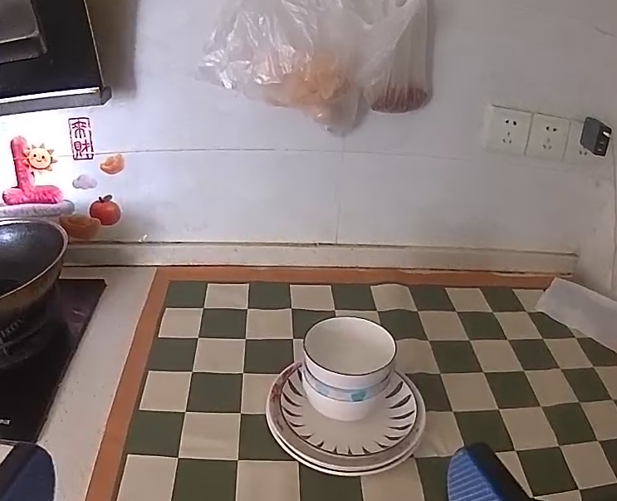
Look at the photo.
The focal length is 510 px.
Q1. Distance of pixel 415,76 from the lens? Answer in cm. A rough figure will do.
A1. around 79 centimeters

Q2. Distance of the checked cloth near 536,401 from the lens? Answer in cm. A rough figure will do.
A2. around 71 centimeters

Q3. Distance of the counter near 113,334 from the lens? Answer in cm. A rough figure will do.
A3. around 78 centimeters

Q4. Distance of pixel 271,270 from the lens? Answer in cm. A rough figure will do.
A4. around 98 centimeters

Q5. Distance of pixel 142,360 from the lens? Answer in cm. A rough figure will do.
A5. around 73 centimeters

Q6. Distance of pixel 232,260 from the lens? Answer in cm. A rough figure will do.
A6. around 99 centimeters

